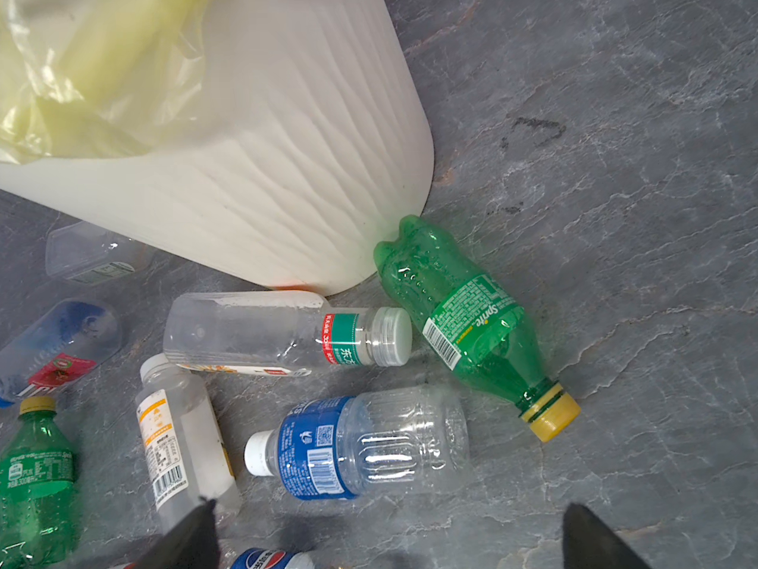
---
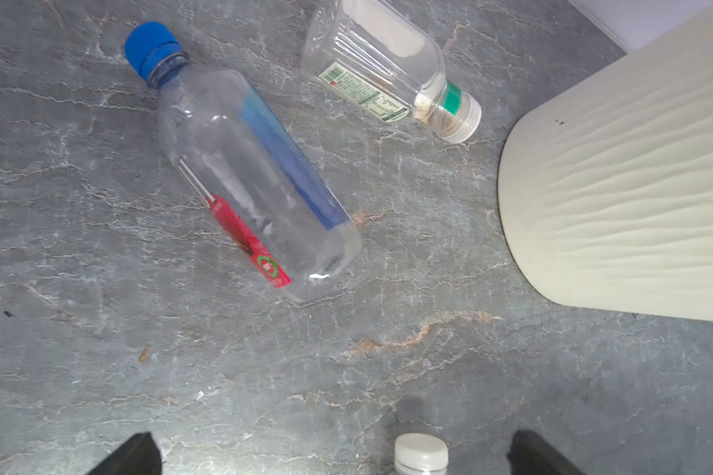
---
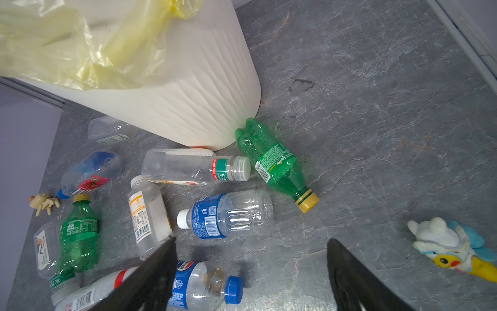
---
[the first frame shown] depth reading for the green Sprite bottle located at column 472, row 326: 24cm
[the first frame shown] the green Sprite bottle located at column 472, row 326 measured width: 6cm
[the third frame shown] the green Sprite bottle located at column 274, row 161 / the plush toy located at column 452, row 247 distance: 20cm
